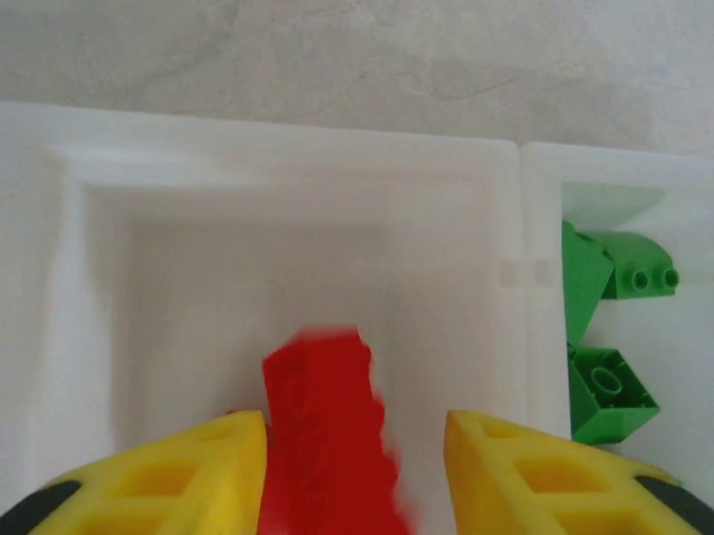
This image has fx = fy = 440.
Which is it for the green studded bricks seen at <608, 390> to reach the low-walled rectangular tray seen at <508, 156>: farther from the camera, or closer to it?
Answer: closer
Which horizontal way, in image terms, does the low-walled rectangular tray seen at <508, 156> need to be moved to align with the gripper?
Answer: left
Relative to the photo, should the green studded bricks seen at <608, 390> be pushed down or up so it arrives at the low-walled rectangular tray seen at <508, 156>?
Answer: up
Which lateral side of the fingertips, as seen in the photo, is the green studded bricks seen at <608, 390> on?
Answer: right
